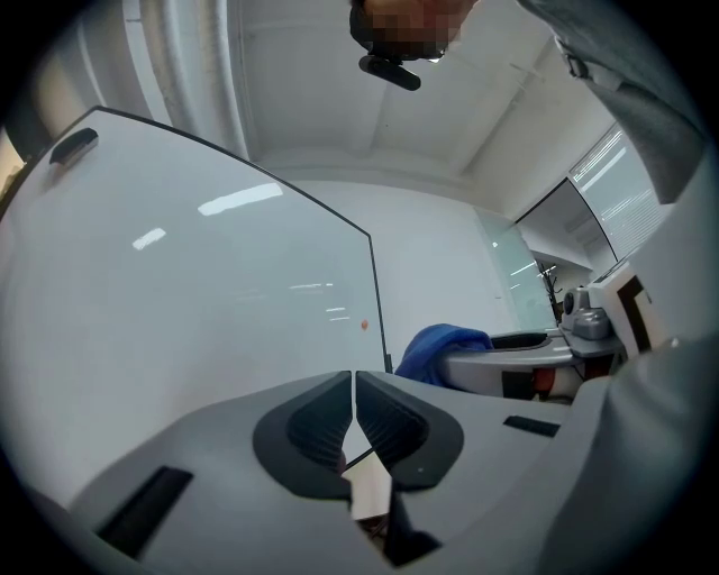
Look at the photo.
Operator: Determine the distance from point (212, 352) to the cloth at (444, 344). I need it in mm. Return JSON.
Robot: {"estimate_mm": 367}
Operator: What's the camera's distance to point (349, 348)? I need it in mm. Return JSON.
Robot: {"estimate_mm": 520}
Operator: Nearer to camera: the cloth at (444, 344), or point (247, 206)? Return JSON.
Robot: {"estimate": "cloth at (444, 344)"}
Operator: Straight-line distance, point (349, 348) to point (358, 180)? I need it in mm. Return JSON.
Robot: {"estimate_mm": 1497}
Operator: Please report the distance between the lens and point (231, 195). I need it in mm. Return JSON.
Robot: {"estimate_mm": 340}
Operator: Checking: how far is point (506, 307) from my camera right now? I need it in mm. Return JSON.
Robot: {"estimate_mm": 1174}
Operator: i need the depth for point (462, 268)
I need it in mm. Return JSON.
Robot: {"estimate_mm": 1200}
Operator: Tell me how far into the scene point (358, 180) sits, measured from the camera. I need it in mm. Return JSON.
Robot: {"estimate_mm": 1419}
